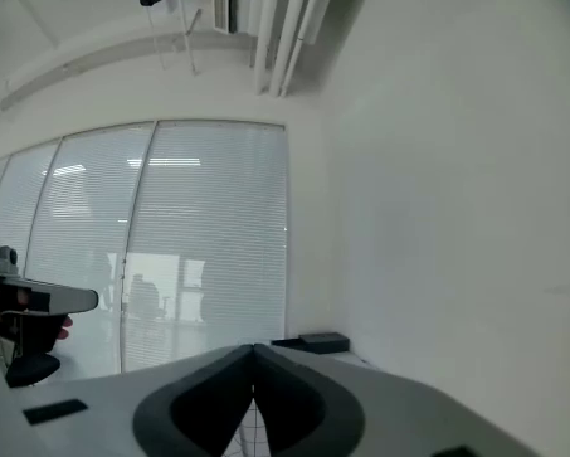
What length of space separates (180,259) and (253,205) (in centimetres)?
59.2

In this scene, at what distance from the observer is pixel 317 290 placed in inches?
46.39

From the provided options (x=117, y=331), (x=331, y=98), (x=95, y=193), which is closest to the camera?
(x=117, y=331)

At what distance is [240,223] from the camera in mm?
1211

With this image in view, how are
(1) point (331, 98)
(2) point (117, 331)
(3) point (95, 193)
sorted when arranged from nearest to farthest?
(2) point (117, 331), (3) point (95, 193), (1) point (331, 98)

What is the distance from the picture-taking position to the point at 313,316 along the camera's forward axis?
1122 millimetres

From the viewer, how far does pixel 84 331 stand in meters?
0.732

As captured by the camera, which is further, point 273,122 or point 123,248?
point 273,122

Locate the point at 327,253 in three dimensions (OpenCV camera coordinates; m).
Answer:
(0.288, 0.164, 1.265)

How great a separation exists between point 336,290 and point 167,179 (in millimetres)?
1349

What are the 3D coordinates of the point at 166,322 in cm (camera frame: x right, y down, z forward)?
(-70.7, 56.3, 91.7)

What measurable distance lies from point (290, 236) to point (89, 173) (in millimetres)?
1639

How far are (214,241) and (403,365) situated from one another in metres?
1.149

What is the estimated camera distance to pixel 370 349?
741 millimetres

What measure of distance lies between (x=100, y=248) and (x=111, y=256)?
11.7cm

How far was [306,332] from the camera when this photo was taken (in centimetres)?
108.1

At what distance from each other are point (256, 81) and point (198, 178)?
1.041 m

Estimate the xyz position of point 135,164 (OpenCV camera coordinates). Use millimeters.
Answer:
(-1082, -517, 1136)

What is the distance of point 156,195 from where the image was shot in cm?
111.9

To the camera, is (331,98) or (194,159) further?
(331,98)

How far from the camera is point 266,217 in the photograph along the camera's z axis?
1263 mm

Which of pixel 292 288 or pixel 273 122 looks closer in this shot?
pixel 292 288

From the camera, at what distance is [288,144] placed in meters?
1.462
